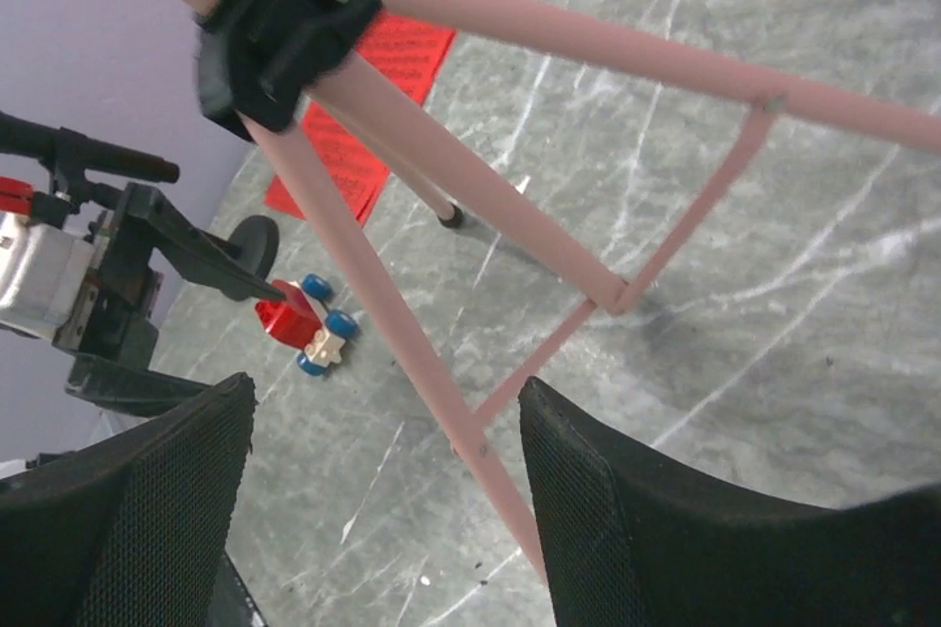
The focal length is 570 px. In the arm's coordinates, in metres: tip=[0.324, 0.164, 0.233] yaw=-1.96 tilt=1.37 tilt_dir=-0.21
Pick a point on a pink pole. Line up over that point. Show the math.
Pink pole: at (652, 59)
Spot straight below the gripper: (678, 479)
Gap right in the picture ≈ 0.072 m (as if seen from straight overhead; perspective puts the point's pixel left of the landing spot)
Gap up in the picture ≈ 0.104 m
Picture right, in the arm's axes = (cos(yaw), sin(yaw)) = (cos(-1.96), sin(-1.96)) = (-0.379, -0.925)
Picture up, in the arm's axes = (-sin(yaw), cos(yaw)) = (0.925, -0.379)
Move = gap right × picture right + gap up × picture up = 0.072 × (-0.379, -0.925) + 0.104 × (0.925, -0.379) = (0.069, -0.106) m
Target = tip + move = (0.324, 0.164) + (0.069, -0.106) = (0.393, 0.058) m
Length of the move = √(0.069² + (-0.106)²) = 0.126 m
Lined up before the move (within 0.02 m)? 0.126 ≥ 0.02, so no
